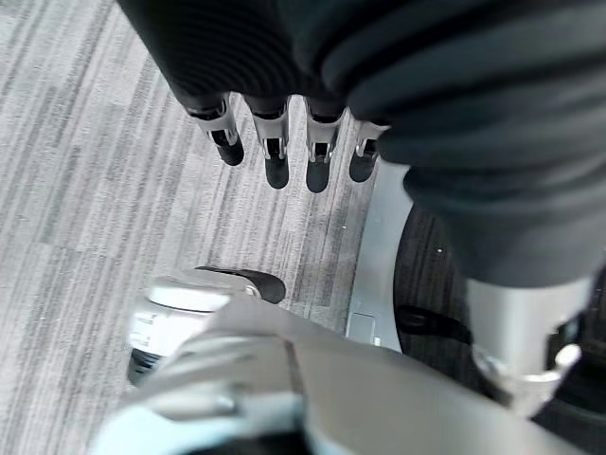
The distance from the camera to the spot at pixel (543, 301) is 6.2 cm.
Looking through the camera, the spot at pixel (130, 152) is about 51.1 cm away.
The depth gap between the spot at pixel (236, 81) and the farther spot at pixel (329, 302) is 51.1 cm.
